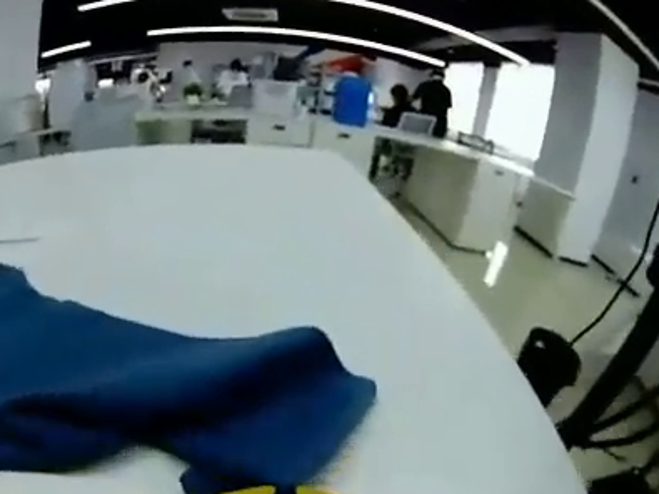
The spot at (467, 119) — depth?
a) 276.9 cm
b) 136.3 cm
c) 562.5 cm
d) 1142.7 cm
c
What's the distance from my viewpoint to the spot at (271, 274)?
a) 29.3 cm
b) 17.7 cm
a
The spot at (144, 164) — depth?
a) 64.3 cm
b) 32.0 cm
a
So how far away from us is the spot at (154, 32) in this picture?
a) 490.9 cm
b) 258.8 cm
a
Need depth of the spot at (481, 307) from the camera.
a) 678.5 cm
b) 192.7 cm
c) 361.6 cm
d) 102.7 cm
b
